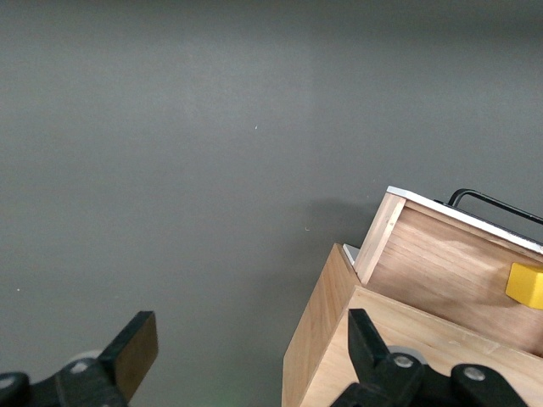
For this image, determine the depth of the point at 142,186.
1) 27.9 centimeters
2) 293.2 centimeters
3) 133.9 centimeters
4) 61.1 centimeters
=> 4) 61.1 centimeters
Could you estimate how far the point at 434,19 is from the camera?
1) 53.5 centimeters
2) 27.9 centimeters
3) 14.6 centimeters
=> 1) 53.5 centimeters
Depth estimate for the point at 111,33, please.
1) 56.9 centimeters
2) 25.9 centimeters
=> 1) 56.9 centimeters
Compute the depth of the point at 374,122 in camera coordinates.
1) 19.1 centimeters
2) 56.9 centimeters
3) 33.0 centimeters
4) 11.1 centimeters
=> 2) 56.9 centimeters
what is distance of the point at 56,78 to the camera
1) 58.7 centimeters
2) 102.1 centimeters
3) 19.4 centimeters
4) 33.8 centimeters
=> 1) 58.7 centimeters
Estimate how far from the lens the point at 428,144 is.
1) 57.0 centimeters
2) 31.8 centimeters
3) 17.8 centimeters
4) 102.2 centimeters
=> 1) 57.0 centimeters
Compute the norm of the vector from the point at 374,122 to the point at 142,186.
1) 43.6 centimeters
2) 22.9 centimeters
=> 1) 43.6 centimeters
